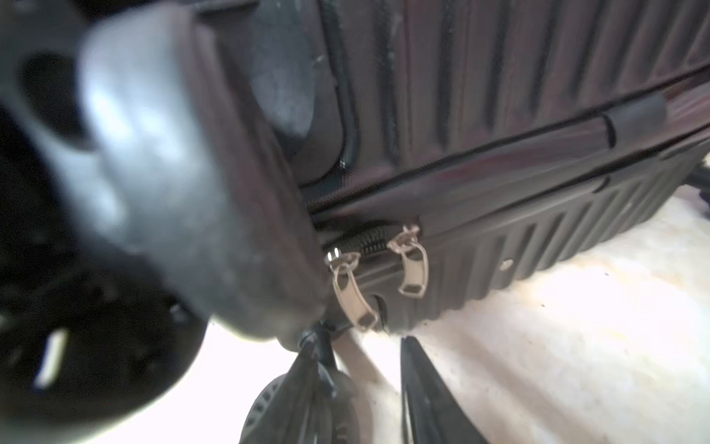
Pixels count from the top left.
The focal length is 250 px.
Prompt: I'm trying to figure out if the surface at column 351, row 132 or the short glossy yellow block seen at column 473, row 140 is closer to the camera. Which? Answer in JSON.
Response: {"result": null}

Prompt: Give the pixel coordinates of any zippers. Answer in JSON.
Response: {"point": [370, 240]}

